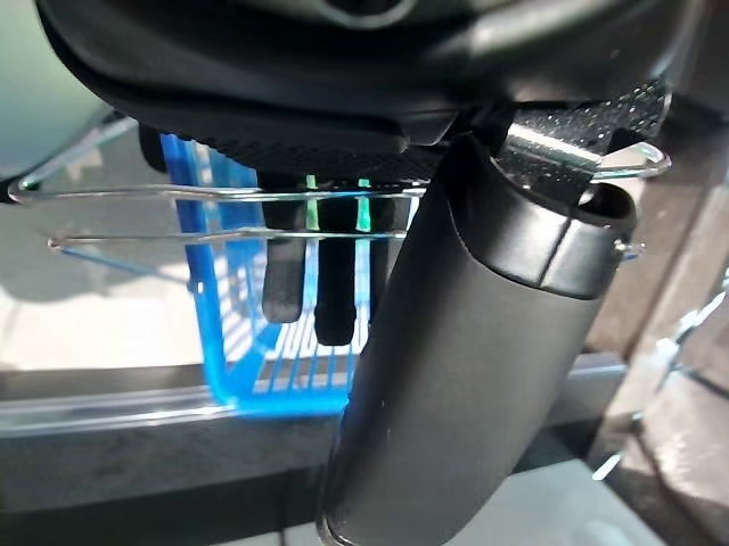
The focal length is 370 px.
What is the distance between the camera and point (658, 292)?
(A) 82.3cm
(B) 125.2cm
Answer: (A) 82.3cm
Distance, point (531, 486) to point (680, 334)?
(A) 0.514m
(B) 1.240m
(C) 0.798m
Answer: (A) 0.514m
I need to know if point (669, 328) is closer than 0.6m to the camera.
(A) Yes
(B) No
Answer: (B) No
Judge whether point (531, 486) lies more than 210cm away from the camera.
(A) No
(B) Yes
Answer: (A) No
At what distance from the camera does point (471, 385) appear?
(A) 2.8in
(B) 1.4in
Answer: (A) 2.8in
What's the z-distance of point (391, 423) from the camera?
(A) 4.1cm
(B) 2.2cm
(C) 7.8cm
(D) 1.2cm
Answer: (C) 7.8cm
